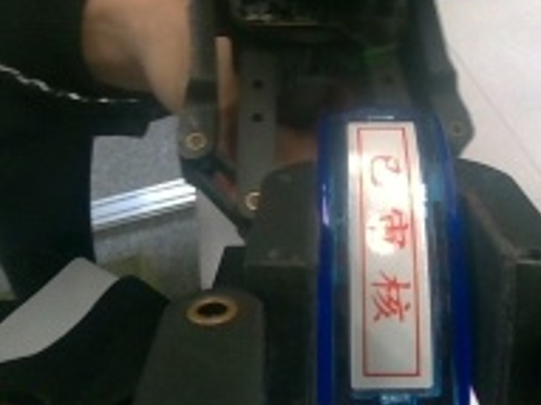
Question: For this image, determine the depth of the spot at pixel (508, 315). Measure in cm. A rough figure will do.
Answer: Roughly 7 cm.

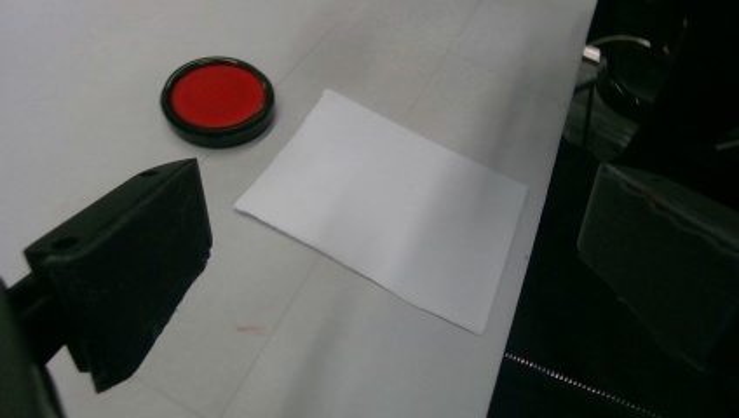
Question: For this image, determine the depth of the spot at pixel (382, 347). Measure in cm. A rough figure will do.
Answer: Roughly 19 cm.

